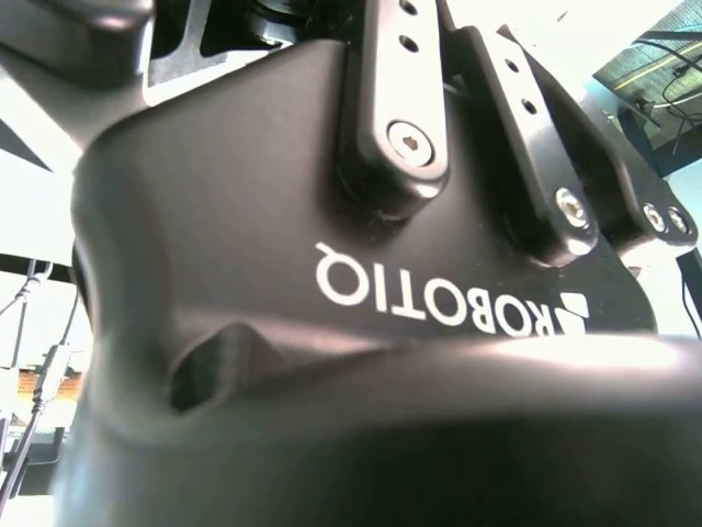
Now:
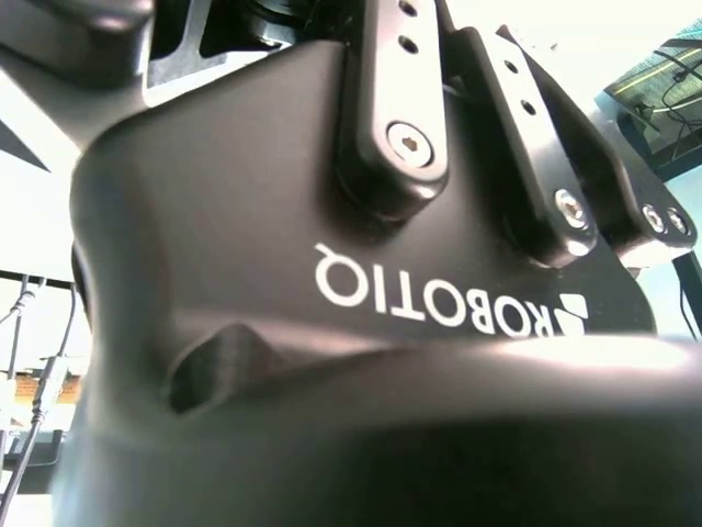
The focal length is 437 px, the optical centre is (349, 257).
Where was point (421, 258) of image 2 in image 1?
moved
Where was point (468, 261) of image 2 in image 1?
moved
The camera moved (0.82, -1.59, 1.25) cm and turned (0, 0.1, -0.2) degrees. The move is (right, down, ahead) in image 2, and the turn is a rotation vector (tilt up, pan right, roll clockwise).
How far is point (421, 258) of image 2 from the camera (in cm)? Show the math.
In image 1: it moved, so can't triangulate
Depth ~ 7.8 cm
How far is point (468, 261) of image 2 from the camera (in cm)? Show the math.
In image 1: it moved, so can't triangulate
Depth ~ 8.3 cm
